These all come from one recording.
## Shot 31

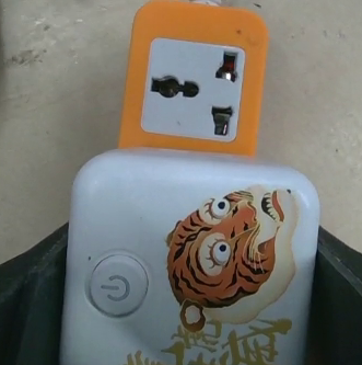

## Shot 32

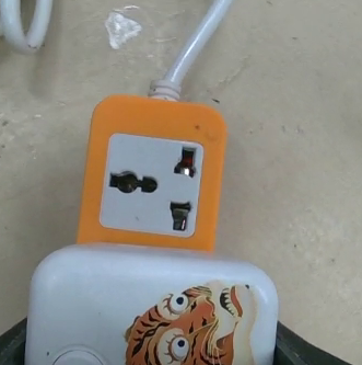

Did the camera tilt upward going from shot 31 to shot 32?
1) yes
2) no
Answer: 1)
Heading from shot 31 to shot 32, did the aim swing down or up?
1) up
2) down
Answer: 1)
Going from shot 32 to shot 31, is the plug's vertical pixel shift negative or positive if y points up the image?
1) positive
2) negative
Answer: 1)
